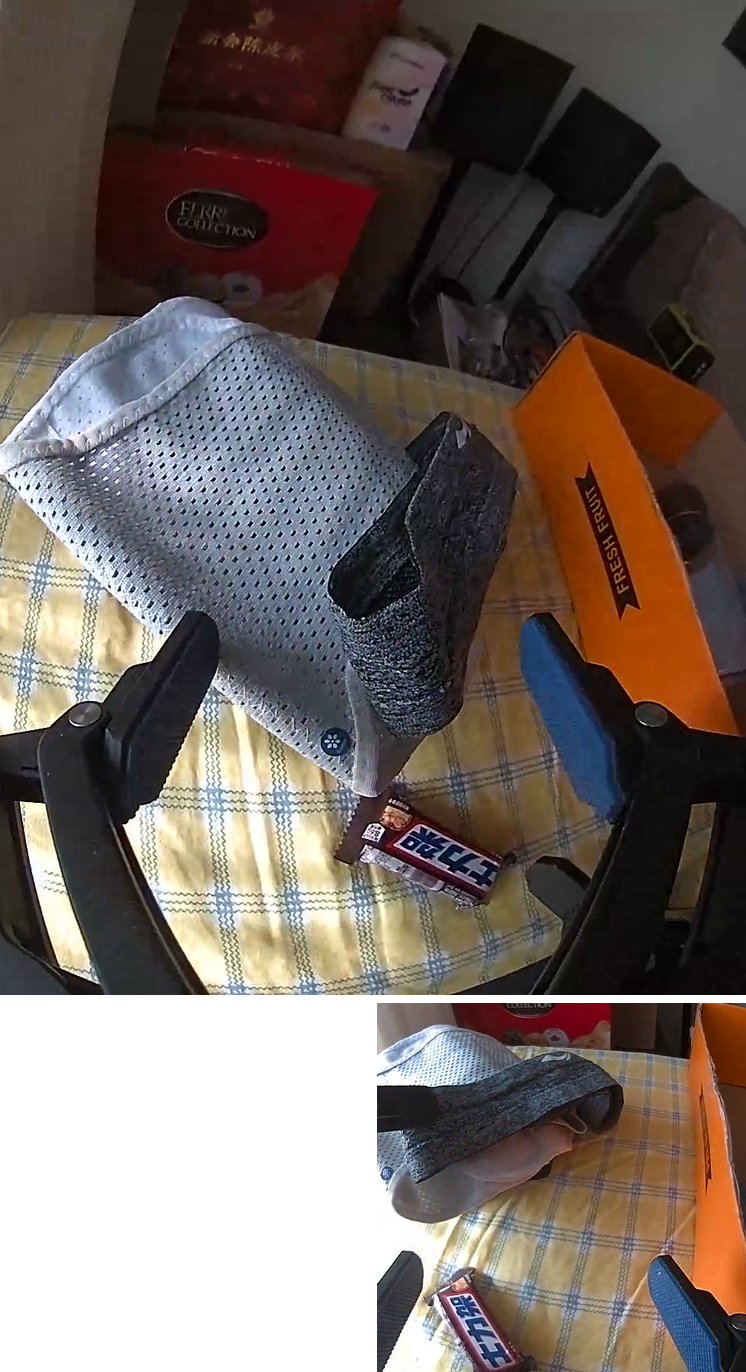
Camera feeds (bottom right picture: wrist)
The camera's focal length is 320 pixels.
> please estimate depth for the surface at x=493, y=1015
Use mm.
roughly 573 mm
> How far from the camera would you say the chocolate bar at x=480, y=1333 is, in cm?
roughly 16.4 cm
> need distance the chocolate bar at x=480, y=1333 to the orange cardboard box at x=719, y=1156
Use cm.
roughly 16.5 cm
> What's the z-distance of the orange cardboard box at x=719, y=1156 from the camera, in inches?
roughly 6.2 in
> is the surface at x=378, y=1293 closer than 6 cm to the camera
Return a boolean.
false
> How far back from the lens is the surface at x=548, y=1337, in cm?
roughly 17.9 cm
